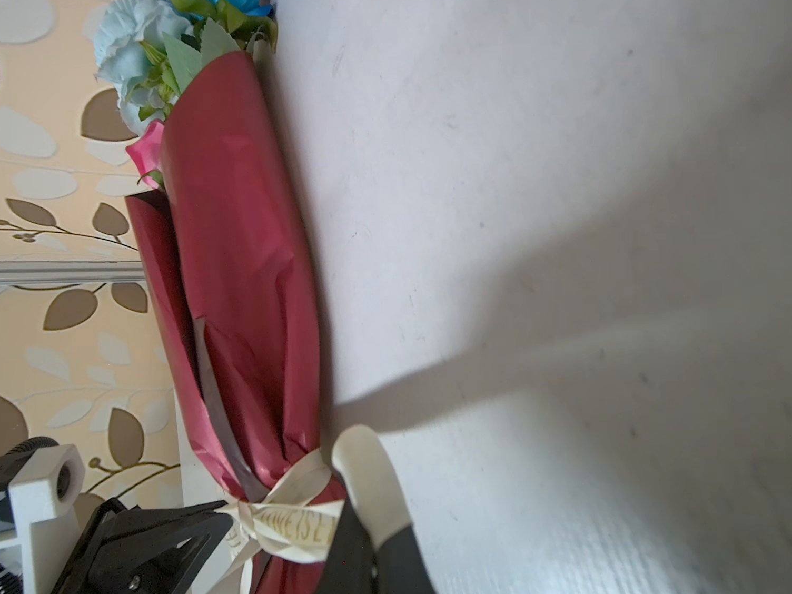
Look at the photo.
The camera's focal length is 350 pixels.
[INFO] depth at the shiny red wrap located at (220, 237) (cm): 20
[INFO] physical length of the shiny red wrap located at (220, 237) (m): 0.21
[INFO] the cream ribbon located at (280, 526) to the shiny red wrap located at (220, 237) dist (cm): 14
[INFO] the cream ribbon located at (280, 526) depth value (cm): 16
